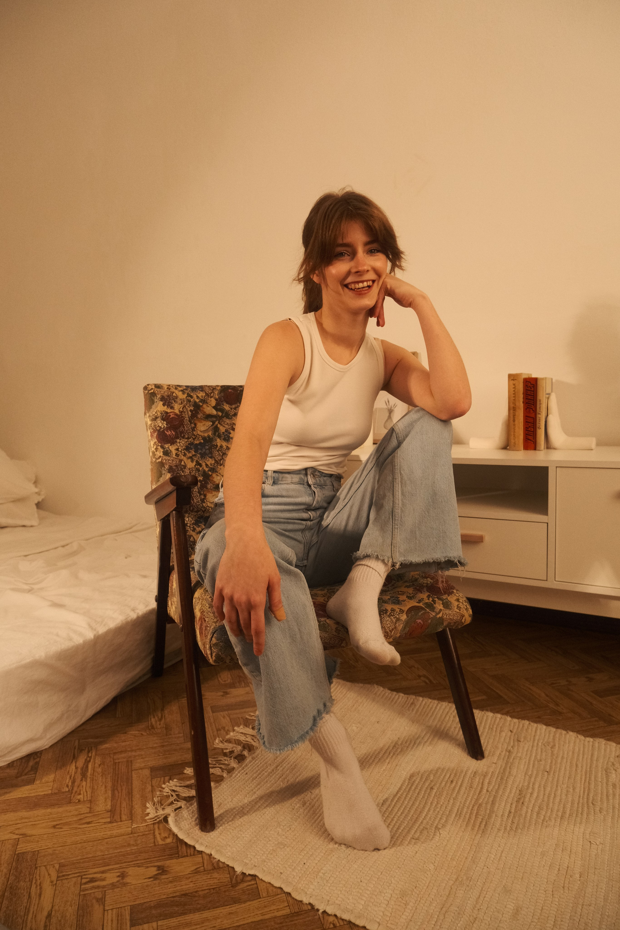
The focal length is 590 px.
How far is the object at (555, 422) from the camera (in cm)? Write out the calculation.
Edge pixels: (548, 397), (594, 448)
Real span ≈ 19.2 cm
Span in the image = √((594 − 548)² + (448 − 397)²) = 69 px
Distance = focal length × real span / span in the image = 590 × 19.2 / 69 = 164.2 cm
